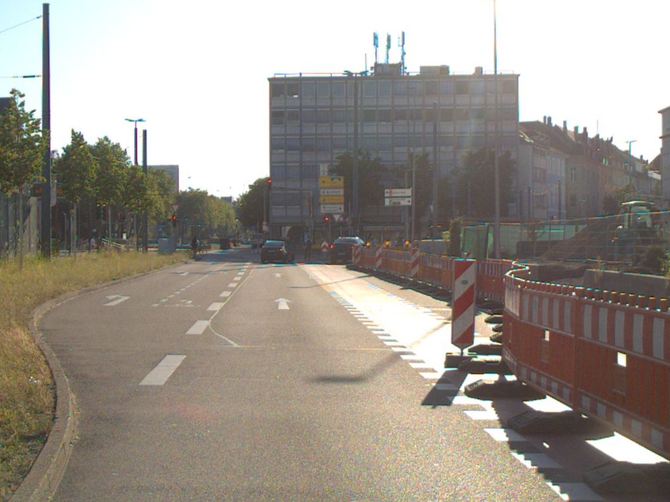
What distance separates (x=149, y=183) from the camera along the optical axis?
2557 inches

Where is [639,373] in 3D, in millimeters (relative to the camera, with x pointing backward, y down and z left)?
(-7702, 821, -2129)

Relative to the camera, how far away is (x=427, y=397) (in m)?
10.9

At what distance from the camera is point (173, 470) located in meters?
7.24

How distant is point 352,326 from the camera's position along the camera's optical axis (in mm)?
19945

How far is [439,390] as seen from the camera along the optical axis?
37.9 feet

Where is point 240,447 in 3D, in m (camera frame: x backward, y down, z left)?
(-8.00, 1.38, 0.70)

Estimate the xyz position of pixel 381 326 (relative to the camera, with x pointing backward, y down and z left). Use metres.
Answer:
(-19.96, 1.32, -0.84)

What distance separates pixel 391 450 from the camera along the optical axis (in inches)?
317

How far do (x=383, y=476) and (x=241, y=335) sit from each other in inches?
417

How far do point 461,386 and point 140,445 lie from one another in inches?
185

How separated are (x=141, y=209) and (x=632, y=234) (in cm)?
2978

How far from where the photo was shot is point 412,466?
7481 mm

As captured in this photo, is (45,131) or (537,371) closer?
(537,371)

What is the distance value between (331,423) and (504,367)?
453 centimetres

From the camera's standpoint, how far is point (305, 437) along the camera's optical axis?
336 inches

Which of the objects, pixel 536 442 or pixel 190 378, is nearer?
pixel 536 442

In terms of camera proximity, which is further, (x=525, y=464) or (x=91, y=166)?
(x=91, y=166)

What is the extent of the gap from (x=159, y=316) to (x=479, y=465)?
14.4 metres

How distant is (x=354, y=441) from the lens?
8382 mm

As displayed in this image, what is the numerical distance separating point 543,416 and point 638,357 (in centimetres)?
150

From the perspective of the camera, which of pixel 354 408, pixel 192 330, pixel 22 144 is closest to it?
pixel 354 408

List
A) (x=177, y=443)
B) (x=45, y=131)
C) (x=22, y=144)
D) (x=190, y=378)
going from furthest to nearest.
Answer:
(x=45, y=131), (x=22, y=144), (x=190, y=378), (x=177, y=443)
